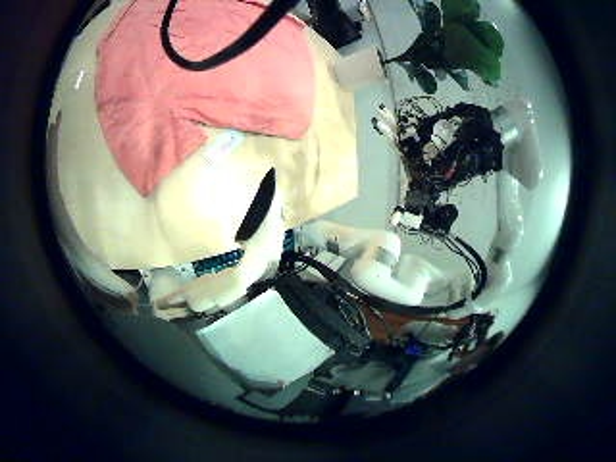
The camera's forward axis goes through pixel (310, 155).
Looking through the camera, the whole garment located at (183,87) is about 187 millimeters away.
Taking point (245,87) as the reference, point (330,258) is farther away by 783 millimeters.
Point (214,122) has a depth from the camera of 240 millimeters.
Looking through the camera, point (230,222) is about 269 millimeters away.
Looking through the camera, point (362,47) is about 1122 millimeters away.
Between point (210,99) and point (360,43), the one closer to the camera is point (210,99).
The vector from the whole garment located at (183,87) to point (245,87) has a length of 142 millimeters.
